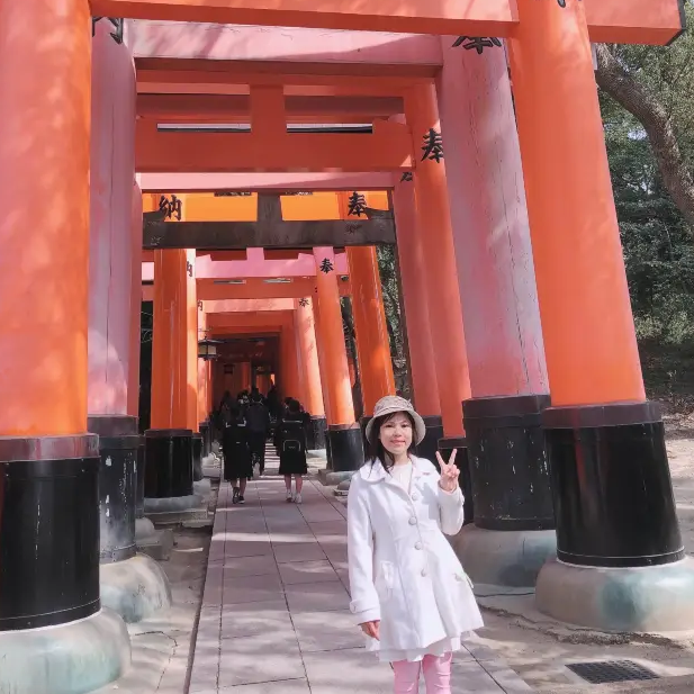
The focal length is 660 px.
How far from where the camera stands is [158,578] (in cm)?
479

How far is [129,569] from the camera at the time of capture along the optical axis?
4568mm

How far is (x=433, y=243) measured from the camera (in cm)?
688

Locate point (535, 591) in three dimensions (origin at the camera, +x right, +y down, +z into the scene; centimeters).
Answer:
(123, 159, 429)

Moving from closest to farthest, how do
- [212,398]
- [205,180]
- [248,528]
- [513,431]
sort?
1. [513,431]
2. [248,528]
3. [205,180]
4. [212,398]

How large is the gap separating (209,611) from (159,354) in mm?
7365

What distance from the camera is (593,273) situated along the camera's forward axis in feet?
13.7

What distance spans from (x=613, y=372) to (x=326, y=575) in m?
2.81

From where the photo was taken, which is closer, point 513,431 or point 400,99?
point 513,431

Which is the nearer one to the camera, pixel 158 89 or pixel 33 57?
pixel 33 57

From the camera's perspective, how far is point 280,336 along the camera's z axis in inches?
1056

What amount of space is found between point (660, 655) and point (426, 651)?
1995 millimetres

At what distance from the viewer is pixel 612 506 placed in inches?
154

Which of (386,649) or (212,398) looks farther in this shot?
(212,398)

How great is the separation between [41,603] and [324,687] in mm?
1427

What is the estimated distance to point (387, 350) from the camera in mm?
12163

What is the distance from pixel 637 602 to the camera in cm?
372

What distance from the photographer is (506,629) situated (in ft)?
13.2

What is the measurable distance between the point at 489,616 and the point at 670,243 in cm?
1812

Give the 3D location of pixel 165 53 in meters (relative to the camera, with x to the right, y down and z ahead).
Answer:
(-1.60, -2.60, 5.82)

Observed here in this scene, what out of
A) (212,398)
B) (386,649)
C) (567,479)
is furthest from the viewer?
(212,398)

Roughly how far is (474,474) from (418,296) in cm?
426

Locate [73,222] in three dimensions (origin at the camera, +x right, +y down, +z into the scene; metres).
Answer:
(-1.51, -0.69, 3.64)
